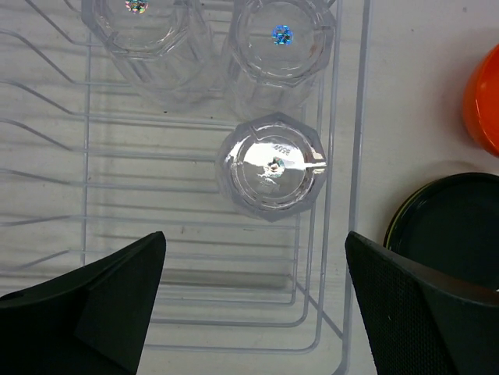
Answer left or right: which side of the hand is the dish rack at (101, 171) on in the photo?
=> left
Say the gripper slides left. Does it end up farther from the orange bowl at (473, 105)?
=> yes
In the image, should the orange bowl at (473, 105) move up or down to reach the dish rack at (101, 171)?
=> down
